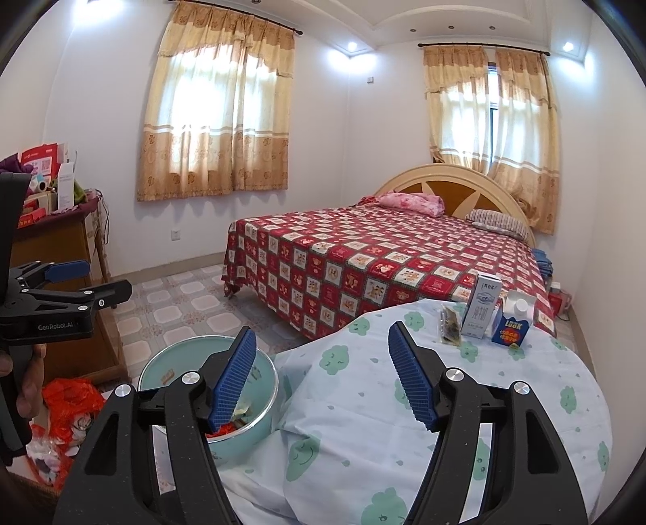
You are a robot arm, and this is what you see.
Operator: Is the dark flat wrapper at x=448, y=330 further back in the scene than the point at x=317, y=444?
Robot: yes
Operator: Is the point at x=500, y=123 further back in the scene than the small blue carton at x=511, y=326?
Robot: yes
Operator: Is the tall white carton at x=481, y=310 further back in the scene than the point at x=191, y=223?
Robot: no
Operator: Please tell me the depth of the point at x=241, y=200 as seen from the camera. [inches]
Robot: 92.9 in, roughly.
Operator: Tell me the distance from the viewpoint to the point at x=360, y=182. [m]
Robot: Depth: 3.123 m.
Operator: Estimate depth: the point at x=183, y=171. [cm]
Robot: About 175.4 cm.
